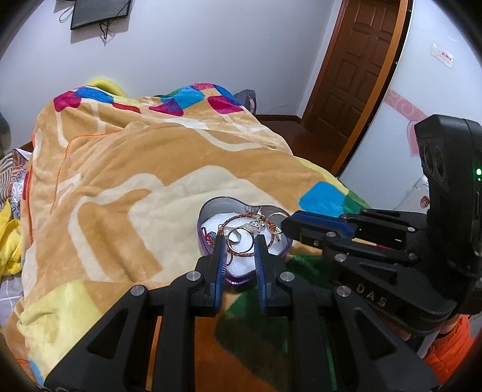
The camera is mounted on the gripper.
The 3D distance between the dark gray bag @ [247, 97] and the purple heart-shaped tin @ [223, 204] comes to 134.9 centimeters.
